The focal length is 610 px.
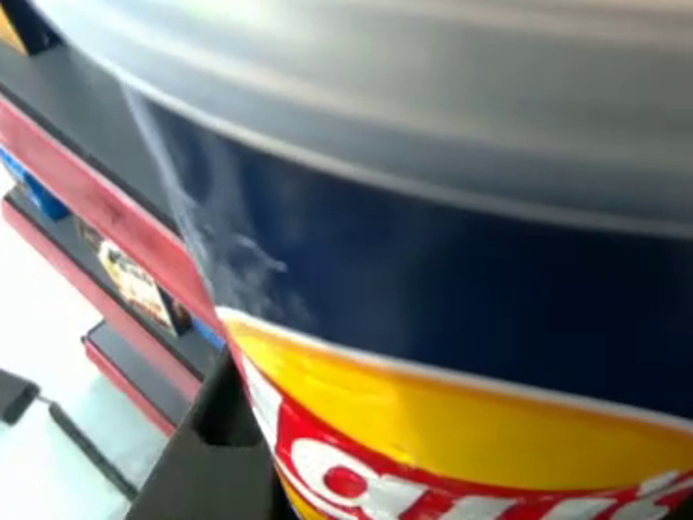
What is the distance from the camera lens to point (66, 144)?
474 mm

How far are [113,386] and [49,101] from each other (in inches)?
39.32

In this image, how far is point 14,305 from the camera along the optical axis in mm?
1561

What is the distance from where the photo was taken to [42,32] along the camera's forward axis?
1.767 ft

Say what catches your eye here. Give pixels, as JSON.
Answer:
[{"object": "can", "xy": [548, 318]}]

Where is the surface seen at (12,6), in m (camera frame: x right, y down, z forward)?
(-0.266, -0.202, 0.512)

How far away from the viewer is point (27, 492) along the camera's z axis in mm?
1283

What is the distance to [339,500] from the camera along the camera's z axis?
71 millimetres

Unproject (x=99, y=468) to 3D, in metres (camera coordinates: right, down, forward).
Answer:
(-0.504, 0.431, 1.278)

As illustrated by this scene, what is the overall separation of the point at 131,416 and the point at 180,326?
2.048ft

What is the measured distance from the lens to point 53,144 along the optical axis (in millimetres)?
479

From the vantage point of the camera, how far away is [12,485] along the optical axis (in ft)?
4.27

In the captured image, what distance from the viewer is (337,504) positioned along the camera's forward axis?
2.81 inches
